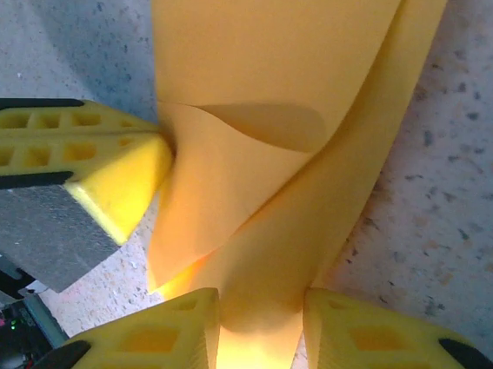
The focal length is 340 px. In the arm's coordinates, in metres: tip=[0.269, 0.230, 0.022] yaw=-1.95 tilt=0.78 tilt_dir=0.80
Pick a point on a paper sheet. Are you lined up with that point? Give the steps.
Paper sheet: at (283, 251)
Where the gripper would land if lowered vertically: (279, 293)
Offset right in the image ≈ 0.001 m
Offset up in the image ≈ 0.013 m
Image right, in the arm's axes = (cos(yaw), sin(yaw)) = (cos(-1.95), sin(-1.95)) = (-0.370, -0.929)
Image up, in the arm's axes = (-sin(yaw), cos(yaw)) = (0.929, -0.370)
Move = offset right * image right + offset up * image up = 0.001 * (-0.370, -0.929) + 0.013 * (0.929, -0.370) = (0.012, -0.006) m
Goal = tip + move = (0.269, 0.230) + (0.012, -0.006) = (0.281, 0.224) m
Length of the move = sqrt(0.012^2 + (-0.006)^2) = 0.013 m
Lined up (within 0.02 m)? 0.013 < 0.02, so yes
